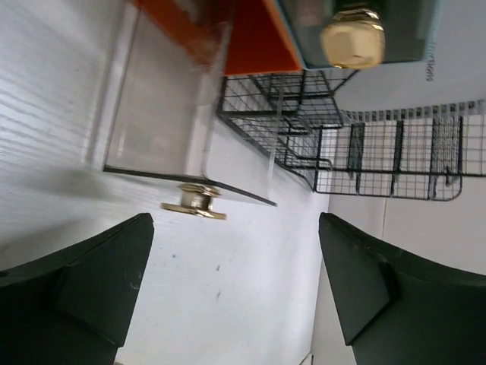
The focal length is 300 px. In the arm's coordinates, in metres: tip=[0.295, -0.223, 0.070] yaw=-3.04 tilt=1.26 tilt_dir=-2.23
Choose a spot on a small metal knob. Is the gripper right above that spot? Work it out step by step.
Small metal knob: at (196, 201)
Where the gripper would land: (185, 214)
Offset right in the image: about 0.007 m
Offset up in the image: about 0.006 m
Image right, in the arm's axes = (cos(yaw), sin(yaw)) = (cos(-3.04), sin(-3.04)) = (-0.995, -0.101)
Image up, in the arm's axes = (-sin(yaw), cos(yaw)) = (0.101, -0.995)
Move = offset right * image right + offset up * image up = 0.007 * (-0.995, -0.101) + 0.006 * (0.101, -0.995) = (-0.006, -0.007) m
Goal = tip + move = (0.295, -0.223) + (-0.006, -0.007) = (0.289, -0.230) m
Distance to move = sqrt((-0.006)^2 + (-0.007)^2) = 0.009 m
Lined up (within 0.02 m)? 0.009 < 0.02, so yes
